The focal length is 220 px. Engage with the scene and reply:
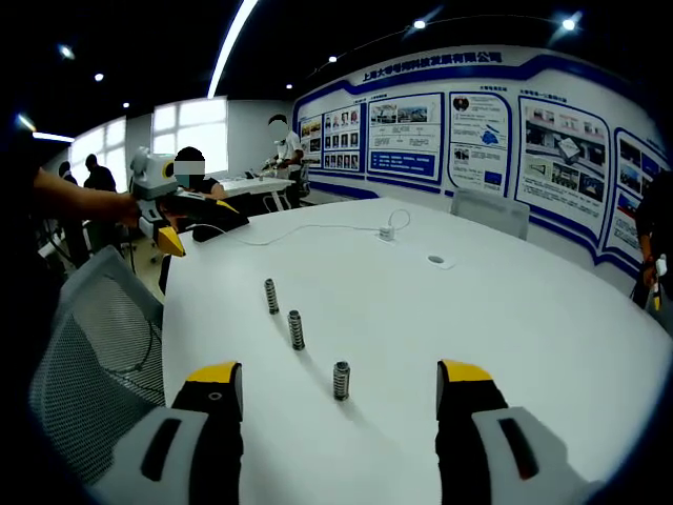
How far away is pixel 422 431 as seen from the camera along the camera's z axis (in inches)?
6.33

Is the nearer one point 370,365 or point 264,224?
point 370,365

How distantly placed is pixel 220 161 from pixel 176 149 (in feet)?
3.395

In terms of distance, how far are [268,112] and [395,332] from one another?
5122 millimetres

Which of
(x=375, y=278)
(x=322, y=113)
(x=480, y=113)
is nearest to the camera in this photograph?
(x=375, y=278)

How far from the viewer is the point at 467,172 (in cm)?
180.1

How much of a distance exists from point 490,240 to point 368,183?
2527 millimetres

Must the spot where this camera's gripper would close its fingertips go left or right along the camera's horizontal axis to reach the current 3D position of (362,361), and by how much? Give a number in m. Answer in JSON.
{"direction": "right", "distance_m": 0.023}

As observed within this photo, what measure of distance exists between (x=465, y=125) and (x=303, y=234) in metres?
2.054

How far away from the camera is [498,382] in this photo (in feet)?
0.644

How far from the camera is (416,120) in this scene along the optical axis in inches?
80.28

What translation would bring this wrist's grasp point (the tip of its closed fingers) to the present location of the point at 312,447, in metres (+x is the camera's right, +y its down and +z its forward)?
(-0.030, 0.112, 0.025)

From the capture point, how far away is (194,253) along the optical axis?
54.4 cm

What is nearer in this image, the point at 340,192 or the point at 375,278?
the point at 375,278

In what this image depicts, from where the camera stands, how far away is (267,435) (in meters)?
0.157

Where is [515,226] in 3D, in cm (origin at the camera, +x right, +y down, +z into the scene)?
(84.4, -16.2, 81.3)

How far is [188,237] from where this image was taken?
2.193 ft

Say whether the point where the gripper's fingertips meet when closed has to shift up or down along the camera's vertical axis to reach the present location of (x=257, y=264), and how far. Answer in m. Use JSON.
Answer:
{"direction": "up", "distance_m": 0.052}

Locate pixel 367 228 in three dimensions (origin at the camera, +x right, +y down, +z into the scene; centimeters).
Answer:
(9.0, -10.4, 72.4)

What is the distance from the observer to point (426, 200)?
2.331m

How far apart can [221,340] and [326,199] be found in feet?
12.941

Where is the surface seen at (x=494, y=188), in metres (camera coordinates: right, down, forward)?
(1.437, -0.666, 1.621)

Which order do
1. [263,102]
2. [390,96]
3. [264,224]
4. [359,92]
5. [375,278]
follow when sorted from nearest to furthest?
[375,278] < [264,224] < [390,96] < [359,92] < [263,102]

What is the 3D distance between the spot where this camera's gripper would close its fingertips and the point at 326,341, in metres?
0.167

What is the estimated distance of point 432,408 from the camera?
0.604 ft

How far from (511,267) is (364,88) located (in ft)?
10.300
